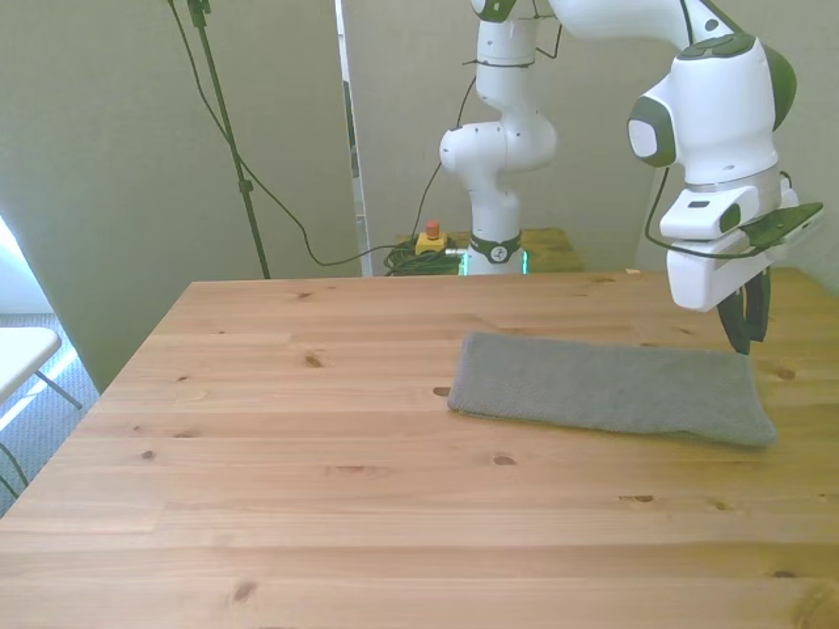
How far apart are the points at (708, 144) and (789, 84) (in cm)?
14.9
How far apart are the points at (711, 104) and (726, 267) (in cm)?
17.1
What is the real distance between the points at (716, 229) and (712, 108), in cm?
11.8
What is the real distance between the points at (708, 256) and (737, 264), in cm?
6.4
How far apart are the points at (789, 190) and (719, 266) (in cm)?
14.2
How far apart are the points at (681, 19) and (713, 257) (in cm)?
32.9
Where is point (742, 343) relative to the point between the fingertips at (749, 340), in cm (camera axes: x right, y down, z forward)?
-1.5, 0.4, -1.1
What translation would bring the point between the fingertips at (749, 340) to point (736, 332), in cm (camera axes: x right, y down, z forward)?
-2.5, -1.0, -1.5
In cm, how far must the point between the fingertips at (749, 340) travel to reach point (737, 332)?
3.1
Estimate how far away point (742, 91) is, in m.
0.490
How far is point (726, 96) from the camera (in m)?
0.495
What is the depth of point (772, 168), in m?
0.522
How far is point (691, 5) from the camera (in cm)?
63.7
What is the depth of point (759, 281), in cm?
60.5
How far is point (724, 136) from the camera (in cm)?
51.0
